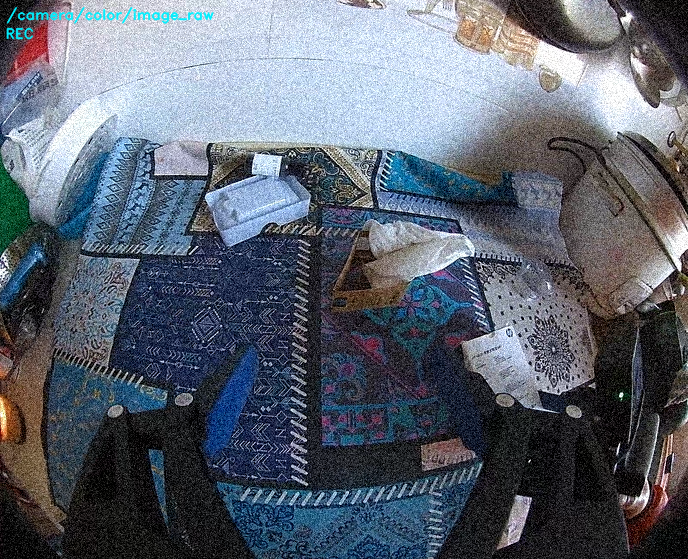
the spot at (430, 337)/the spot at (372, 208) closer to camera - the spot at (430, 337)
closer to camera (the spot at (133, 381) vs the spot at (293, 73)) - the spot at (133, 381)
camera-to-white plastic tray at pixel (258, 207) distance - 0.27 m
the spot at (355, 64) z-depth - 0.24 m
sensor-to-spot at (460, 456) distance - 0.19 m
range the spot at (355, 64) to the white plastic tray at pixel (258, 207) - 0.21 m
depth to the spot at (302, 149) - 0.31 m
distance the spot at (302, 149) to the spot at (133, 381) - 0.33 m
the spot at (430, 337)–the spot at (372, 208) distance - 0.18 m
